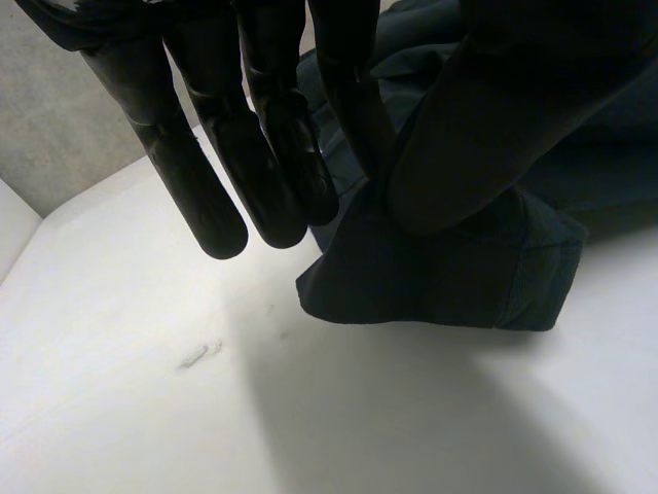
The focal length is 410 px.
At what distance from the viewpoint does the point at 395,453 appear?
133 millimetres

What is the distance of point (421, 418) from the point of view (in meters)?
0.14

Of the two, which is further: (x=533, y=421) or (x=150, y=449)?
(x=150, y=449)

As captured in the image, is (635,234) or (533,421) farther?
(635,234)

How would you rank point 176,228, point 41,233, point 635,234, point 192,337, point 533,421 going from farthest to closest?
point 41,233
point 176,228
point 192,337
point 635,234
point 533,421

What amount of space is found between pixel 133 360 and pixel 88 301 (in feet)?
0.42

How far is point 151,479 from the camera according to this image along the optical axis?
0.17 metres

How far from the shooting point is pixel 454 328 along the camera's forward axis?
16.2 centimetres

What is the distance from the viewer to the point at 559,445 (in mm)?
117

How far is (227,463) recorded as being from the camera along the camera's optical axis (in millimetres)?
157

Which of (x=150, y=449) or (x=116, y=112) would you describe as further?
(x=116, y=112)

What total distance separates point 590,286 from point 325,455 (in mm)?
118

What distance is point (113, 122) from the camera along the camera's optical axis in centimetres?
65.2

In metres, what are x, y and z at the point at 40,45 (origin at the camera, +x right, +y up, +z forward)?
(-0.418, 0.296, 0.578)

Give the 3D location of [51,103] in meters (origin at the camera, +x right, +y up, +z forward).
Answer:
(-0.426, 0.225, 0.612)

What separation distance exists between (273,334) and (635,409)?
0.15 meters

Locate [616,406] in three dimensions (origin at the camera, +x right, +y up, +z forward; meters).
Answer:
(0.086, -0.047, 0.120)

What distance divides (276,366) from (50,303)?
290 millimetres

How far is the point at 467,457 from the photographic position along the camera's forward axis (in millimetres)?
124

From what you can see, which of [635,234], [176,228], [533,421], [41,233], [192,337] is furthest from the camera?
[41,233]

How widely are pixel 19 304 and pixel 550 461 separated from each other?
18.42 inches

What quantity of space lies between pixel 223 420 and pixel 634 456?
14.6cm

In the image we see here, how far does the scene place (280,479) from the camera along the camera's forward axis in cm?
14.3
